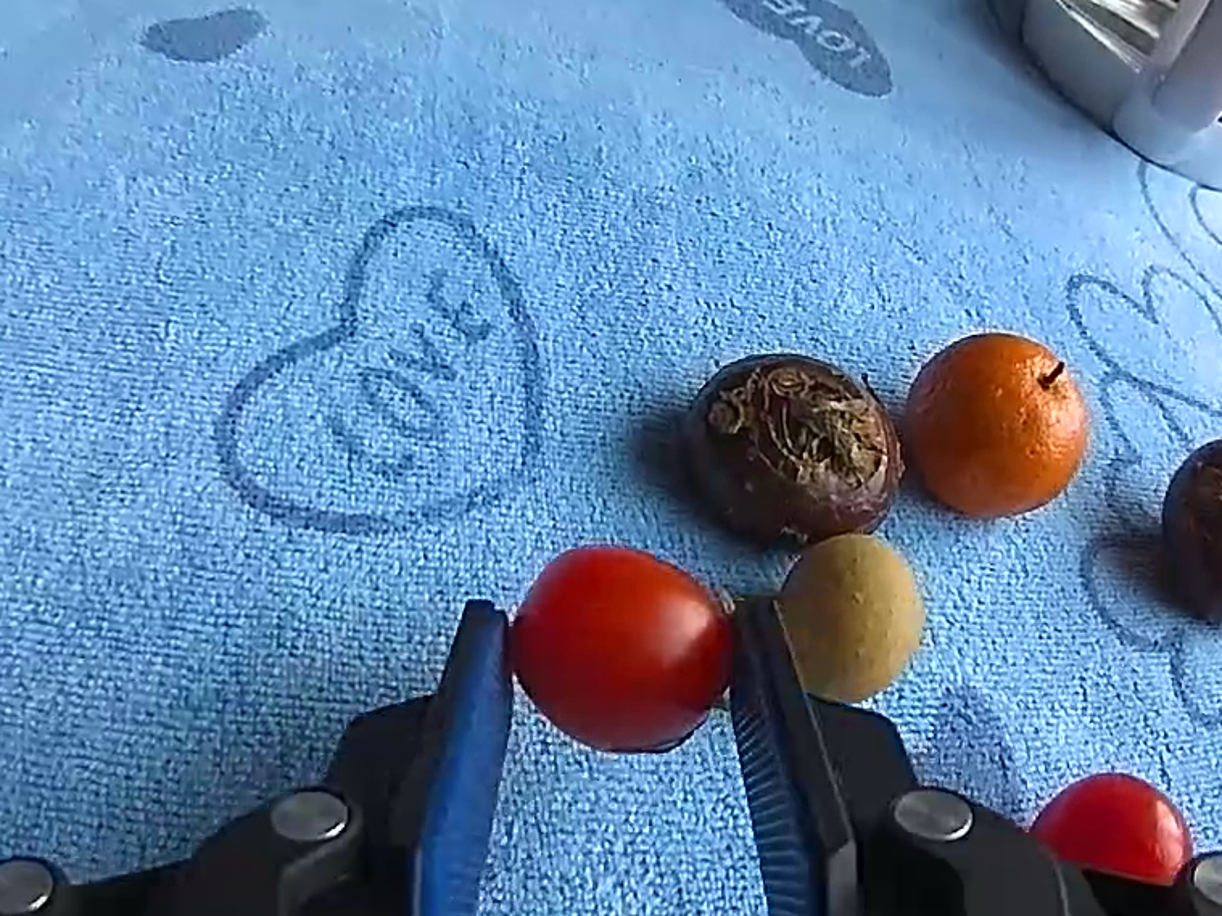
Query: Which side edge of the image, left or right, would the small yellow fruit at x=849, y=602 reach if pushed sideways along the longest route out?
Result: left
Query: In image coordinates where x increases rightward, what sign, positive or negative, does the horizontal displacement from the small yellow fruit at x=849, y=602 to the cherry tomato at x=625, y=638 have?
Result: negative
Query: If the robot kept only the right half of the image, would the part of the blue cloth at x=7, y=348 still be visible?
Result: no
